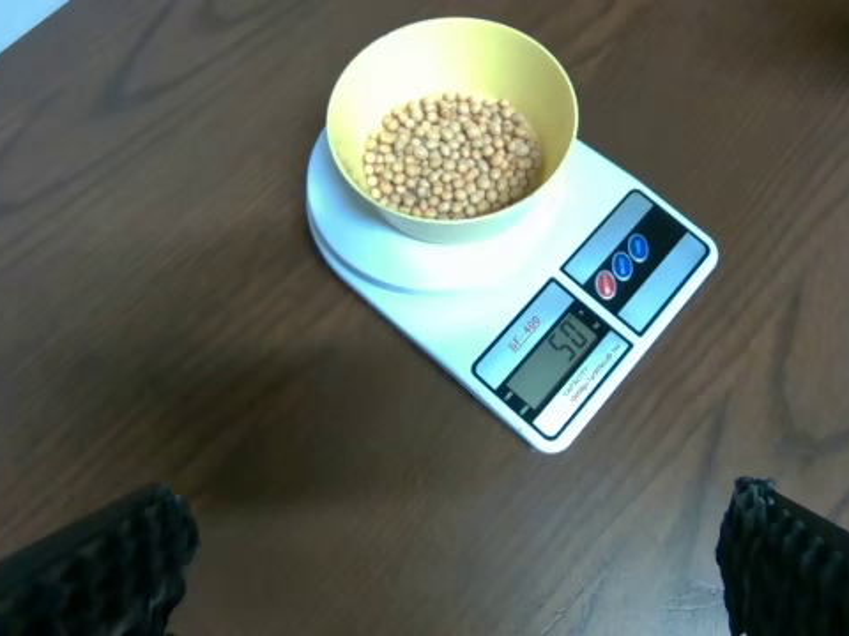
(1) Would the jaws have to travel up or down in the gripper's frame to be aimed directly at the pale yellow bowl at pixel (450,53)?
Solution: It's up.
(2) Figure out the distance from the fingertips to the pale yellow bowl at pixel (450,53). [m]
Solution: About 0.272 m straight-line.
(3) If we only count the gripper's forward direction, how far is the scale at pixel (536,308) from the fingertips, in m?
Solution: Close to 0.201 m.
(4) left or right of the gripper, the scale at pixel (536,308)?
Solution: I'd say right.
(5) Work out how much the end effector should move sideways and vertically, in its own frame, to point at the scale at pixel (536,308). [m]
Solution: You'd move 0.040 m right and 0.055 m down.
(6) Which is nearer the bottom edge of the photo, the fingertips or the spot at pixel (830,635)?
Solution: The spot at pixel (830,635) is closer to the bottom edge than the fingertips.
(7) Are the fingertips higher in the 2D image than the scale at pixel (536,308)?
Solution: No.
